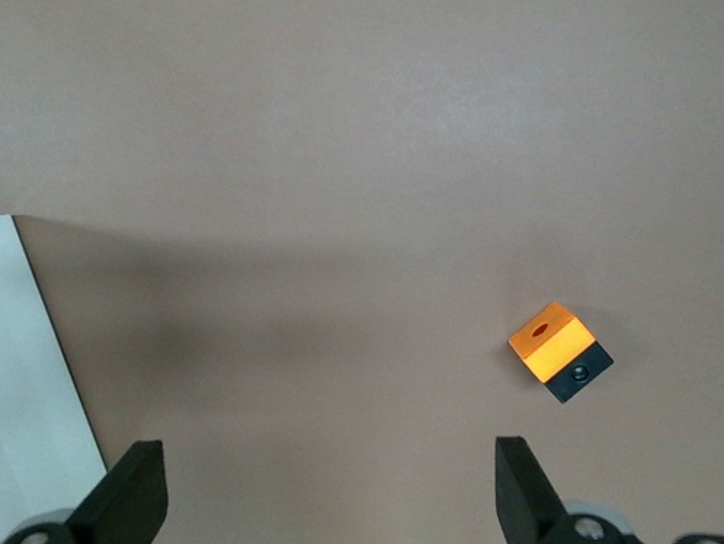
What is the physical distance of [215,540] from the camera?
0.729 m

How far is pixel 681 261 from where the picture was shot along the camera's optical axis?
64.2cm

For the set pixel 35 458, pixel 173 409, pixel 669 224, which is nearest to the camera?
pixel 35 458

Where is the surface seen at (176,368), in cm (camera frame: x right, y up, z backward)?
(-22.3, -11.6, -68.4)

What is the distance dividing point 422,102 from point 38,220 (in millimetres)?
464

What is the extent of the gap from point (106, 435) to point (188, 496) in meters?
0.126

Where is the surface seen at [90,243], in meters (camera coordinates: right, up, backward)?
(-0.317, 0.034, -0.657)

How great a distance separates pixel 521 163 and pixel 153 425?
539 mm

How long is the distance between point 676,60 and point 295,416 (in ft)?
1.958

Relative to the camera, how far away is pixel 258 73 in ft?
2.016

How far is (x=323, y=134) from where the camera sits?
24.66 inches

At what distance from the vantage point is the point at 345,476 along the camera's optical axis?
707 millimetres

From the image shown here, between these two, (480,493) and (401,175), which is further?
(480,493)

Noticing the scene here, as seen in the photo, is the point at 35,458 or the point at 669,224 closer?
the point at 35,458

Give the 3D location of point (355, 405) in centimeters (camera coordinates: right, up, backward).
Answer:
(-0.8, -16.0, -68.8)

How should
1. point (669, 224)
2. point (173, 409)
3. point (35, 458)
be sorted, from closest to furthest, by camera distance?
point (35, 458)
point (669, 224)
point (173, 409)

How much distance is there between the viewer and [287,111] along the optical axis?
0.622 m

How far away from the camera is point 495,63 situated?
0.606 meters

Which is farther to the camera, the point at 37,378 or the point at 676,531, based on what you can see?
the point at 676,531

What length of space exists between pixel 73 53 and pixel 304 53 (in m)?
0.259

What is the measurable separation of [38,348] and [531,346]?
0.547 m

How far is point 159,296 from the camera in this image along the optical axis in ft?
2.190

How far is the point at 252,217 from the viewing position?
647mm
